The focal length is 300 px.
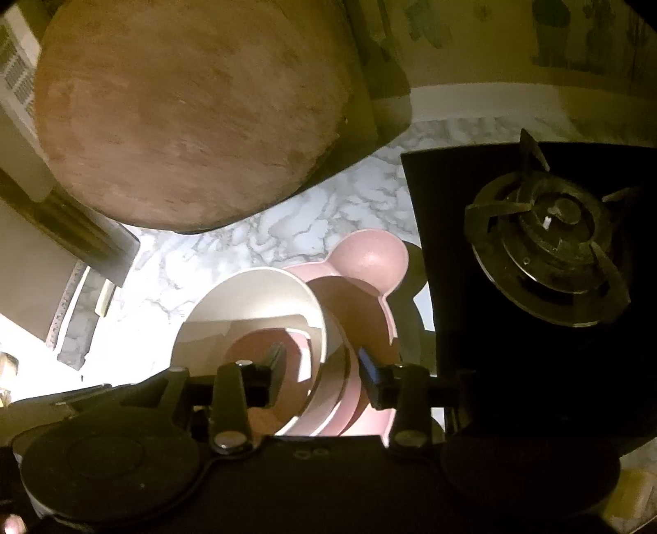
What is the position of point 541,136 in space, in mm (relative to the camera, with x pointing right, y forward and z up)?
(344, 347, 223)

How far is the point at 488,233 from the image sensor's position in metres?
0.27

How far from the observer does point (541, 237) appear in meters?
0.22

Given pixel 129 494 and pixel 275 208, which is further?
pixel 275 208

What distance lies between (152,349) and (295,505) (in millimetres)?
369

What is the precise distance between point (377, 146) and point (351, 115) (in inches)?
2.78

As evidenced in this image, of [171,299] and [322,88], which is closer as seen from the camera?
[322,88]

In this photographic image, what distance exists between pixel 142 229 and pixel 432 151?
0.47 metres

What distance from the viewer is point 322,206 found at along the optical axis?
0.38 meters

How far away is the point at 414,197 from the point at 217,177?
0.791ft

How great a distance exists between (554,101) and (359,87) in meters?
0.35

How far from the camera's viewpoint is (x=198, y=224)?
400 millimetres

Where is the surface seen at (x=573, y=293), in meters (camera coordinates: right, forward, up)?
(0.227, 0.206, -0.013)

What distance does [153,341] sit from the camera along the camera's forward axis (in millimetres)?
346

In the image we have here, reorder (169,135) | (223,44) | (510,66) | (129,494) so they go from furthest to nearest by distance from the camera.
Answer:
(510,66), (169,135), (223,44), (129,494)

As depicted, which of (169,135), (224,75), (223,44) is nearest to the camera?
(223,44)

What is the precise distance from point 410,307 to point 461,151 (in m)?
0.25

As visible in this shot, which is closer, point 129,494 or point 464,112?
point 129,494

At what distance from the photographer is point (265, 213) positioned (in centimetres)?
40.8

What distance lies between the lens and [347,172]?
0.41 metres

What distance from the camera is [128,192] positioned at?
32.2 centimetres

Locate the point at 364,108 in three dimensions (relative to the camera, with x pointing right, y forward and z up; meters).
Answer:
(0.058, 0.372, 0.235)

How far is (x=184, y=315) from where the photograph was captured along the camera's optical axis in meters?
0.35
